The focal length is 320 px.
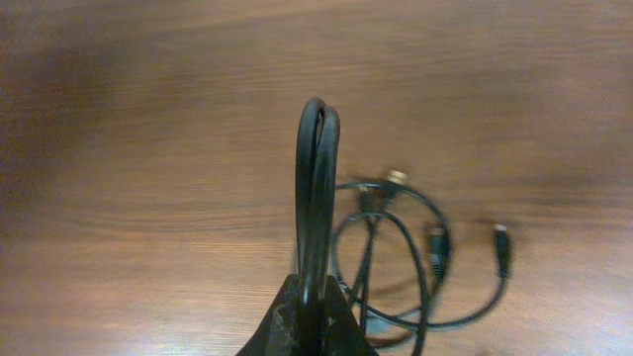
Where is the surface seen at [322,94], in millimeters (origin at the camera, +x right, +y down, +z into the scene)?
(7, -97, 371)

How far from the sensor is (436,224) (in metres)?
0.320

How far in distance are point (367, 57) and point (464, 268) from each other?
24.8cm

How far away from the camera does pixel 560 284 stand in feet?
0.951

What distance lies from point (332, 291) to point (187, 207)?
335 mm

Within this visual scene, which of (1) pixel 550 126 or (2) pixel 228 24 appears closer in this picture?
(1) pixel 550 126

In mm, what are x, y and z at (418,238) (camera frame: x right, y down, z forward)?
(102, 60, 321)

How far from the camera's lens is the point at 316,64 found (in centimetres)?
38.0

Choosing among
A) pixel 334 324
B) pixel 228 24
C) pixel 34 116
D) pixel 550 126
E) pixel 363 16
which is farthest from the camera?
pixel 34 116

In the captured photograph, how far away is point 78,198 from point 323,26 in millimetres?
380

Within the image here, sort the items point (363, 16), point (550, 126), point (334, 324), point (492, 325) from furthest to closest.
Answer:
point (363, 16) → point (550, 126) → point (492, 325) → point (334, 324)

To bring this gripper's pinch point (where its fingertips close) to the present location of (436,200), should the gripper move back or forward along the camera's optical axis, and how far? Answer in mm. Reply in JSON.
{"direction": "forward", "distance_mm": 229}

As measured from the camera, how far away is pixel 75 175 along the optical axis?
418 millimetres

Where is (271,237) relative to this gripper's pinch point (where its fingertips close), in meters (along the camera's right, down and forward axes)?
(-0.049, 0.031, 0.256)

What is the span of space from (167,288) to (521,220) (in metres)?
0.381

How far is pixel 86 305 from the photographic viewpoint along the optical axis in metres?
0.380

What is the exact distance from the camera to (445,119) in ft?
1.109

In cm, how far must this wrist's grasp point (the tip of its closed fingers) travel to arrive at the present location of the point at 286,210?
26.0

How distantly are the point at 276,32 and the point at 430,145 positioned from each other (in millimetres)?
234

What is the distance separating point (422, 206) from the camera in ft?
1.070

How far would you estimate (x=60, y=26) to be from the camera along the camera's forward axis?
1.557ft

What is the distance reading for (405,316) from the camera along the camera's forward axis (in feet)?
1.019

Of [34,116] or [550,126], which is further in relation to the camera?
[34,116]

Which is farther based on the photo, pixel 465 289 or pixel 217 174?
pixel 217 174

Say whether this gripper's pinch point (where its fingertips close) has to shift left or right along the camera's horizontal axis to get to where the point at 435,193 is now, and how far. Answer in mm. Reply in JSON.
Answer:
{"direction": "right", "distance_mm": 121}

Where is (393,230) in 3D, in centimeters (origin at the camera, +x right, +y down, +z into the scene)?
(7.7, 5.3, 32.7)

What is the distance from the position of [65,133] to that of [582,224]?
2.018 feet
